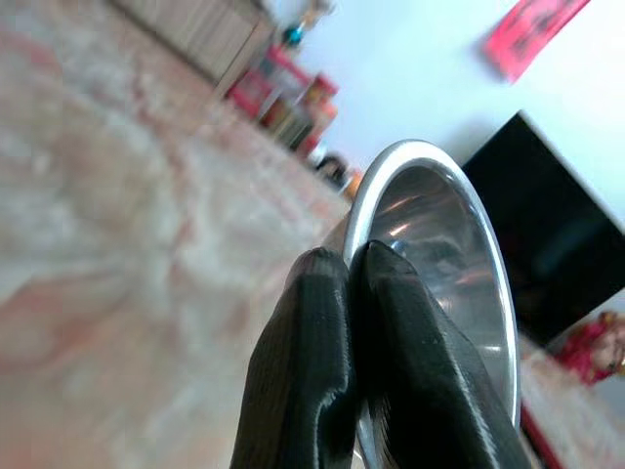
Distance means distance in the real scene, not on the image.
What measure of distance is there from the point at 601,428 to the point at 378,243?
1.096 metres

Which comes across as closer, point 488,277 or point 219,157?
point 488,277

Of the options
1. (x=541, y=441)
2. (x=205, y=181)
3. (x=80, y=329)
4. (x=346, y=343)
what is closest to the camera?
(x=346, y=343)

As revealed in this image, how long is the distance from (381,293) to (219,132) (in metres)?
0.573

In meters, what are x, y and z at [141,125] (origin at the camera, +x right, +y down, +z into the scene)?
(-0.194, -0.122, 0.439)

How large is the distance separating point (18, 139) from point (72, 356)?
18.6 cm

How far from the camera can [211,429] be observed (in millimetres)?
225

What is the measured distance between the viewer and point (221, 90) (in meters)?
0.781

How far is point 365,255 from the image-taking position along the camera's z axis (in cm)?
9.4

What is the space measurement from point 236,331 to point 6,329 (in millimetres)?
143

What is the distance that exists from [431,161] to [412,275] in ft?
0.250

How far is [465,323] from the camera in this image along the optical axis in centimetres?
17.9

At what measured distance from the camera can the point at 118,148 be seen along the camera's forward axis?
1.231 feet

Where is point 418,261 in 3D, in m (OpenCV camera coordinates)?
(0.045, 0.011, 0.174)

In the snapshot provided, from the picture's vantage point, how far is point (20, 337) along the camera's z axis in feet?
0.635

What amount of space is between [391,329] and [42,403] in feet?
0.618

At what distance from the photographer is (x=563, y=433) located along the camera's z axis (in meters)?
0.683

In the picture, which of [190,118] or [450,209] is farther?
[190,118]

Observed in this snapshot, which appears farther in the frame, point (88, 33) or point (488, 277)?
point (88, 33)

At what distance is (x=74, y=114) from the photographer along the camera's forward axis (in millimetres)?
367

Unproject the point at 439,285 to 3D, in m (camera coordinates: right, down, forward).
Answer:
(0.056, 0.023, 0.179)

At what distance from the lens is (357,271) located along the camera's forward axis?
92mm

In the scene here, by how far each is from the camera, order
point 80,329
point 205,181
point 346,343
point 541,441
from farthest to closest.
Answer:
point 541,441 > point 205,181 > point 80,329 > point 346,343
